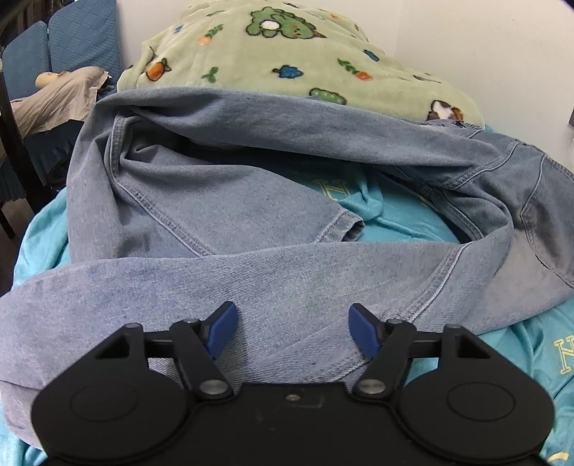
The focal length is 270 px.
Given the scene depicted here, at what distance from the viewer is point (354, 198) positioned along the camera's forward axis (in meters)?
0.255

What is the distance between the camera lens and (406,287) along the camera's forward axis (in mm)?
175

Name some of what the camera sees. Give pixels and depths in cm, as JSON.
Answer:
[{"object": "turquoise sheet", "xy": [405, 222], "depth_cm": 25.3}, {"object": "jeans", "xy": [222, 222], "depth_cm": 23.0}, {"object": "green blanket", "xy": [272, 53], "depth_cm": 45.5}]

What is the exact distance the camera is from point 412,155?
0.803 ft

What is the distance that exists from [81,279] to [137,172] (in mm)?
127

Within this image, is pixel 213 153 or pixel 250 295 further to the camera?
pixel 213 153

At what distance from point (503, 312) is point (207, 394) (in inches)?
8.57

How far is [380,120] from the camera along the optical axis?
235mm

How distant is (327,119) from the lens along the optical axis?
8.83 inches

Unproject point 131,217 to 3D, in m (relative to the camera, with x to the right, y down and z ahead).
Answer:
(-0.153, -0.027, 0.219)

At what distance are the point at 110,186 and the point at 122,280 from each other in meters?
0.116

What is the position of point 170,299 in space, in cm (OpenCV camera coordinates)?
(-7.6, 3.3, 15.2)

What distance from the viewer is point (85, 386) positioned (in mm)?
48

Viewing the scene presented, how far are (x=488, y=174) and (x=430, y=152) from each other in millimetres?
83

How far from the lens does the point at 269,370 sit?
0.135 metres

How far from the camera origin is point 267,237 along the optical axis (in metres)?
0.220

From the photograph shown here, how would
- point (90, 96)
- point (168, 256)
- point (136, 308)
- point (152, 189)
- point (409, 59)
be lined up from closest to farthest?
point (136, 308)
point (168, 256)
point (152, 189)
point (90, 96)
point (409, 59)

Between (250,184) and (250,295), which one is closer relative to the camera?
(250,295)
